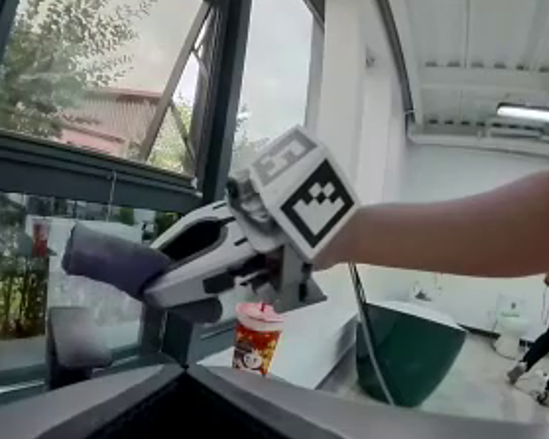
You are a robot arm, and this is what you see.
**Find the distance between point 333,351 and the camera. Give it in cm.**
Around 195.4 cm.

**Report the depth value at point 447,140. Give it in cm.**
Around 401.1 cm.

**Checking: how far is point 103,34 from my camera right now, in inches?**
Around 24.8 in.

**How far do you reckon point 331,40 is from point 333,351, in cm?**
Around 193.5 cm.

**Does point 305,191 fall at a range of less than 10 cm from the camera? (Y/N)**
N.

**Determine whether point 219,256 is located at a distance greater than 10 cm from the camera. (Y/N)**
Y.

